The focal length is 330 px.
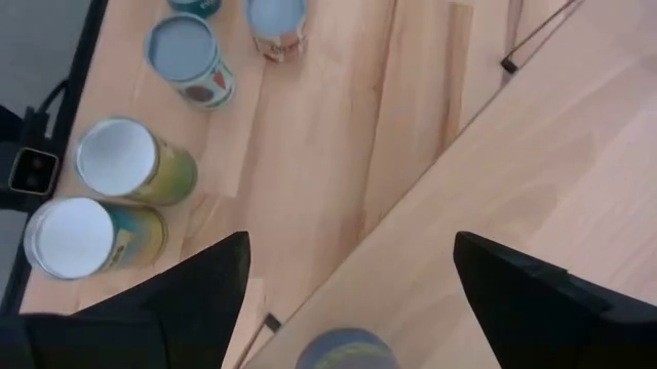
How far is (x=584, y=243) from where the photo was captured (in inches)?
8.87

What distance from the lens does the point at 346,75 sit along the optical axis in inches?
15.20

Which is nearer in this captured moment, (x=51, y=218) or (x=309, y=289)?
(x=51, y=218)

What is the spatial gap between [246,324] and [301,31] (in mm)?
313

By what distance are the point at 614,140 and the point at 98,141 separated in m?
0.393

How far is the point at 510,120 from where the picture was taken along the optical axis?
0.233 m

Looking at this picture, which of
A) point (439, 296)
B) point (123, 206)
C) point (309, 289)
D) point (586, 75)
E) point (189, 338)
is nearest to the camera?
point (189, 338)

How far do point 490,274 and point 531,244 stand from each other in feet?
0.545

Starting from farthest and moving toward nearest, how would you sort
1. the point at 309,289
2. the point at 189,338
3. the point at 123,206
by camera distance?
the point at 309,289 > the point at 123,206 > the point at 189,338

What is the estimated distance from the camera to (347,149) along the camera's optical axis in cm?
37.5

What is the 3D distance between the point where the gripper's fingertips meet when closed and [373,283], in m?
0.117

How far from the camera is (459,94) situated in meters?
0.387

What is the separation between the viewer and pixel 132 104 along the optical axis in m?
0.373

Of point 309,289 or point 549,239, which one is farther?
point 309,289

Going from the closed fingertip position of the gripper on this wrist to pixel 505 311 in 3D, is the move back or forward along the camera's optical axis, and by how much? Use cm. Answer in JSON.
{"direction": "back", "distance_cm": 2.7}

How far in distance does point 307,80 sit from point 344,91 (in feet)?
0.146

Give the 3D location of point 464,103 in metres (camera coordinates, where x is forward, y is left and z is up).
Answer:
(0.386, -0.160, 0.098)

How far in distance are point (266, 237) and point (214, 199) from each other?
71 millimetres

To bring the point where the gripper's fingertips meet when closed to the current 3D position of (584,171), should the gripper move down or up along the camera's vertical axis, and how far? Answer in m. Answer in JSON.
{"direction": "up", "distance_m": 0.029}

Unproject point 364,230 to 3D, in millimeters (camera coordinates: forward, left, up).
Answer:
(364, -42, -47)

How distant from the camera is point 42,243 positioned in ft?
0.841

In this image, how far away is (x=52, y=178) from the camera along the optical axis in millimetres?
349

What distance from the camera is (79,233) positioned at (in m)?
0.259

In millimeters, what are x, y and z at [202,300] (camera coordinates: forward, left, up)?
(74, 28, -25)

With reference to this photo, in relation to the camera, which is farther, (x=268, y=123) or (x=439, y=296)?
(x=268, y=123)

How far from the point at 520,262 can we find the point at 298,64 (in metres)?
0.355

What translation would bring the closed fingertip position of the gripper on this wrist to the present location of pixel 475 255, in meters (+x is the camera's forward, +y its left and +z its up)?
(-0.015, -0.032, -0.001)
